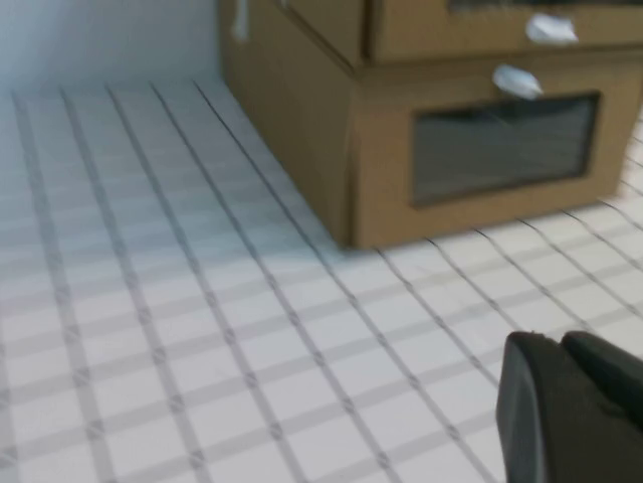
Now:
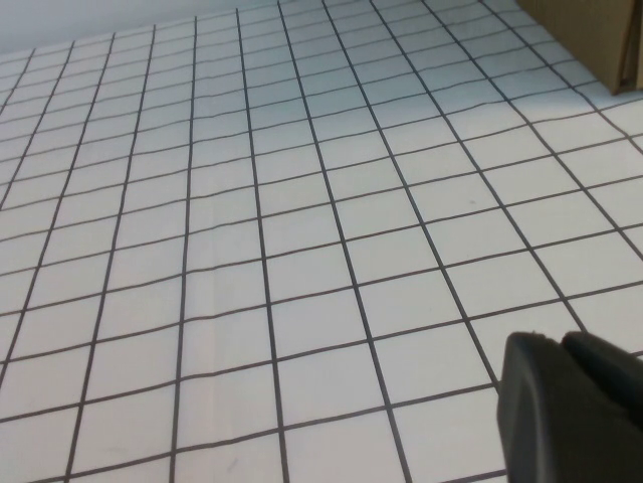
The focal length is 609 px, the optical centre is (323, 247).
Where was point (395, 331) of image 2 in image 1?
out of view
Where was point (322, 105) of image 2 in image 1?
[67, 244]
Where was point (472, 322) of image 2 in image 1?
out of view
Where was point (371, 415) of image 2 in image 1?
out of view
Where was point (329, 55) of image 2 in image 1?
[79, 183]
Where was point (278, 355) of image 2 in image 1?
out of view
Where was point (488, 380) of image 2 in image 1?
out of view
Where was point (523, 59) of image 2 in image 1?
[269, 207]
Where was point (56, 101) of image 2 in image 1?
out of view
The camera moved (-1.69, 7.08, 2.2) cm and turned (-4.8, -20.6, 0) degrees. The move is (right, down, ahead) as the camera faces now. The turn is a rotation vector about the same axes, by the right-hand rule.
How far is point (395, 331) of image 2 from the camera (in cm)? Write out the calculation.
Same point in image 1: out of view, so can't triangulate
Depth ≈ 30.4 cm
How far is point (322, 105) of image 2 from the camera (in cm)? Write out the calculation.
Same point in image 1: (67, 244)
Lens distortion: small
With the camera's turn undone = (67, 244) rotated by (4.8, 20.6, 0) degrees = (299, 195)
Shift in y = 195 - 105 = 90 px
Pixels from centre = 195 - 247 = -52 px
Depth = (focal length × move down - pixels from centre × move ahead) / shift = (609 × 7.08 - (-52) × 2.2) / 90 = (4311.72 - (-114.4)) / 90 = 4426.12 / 90 = 49.2 cm
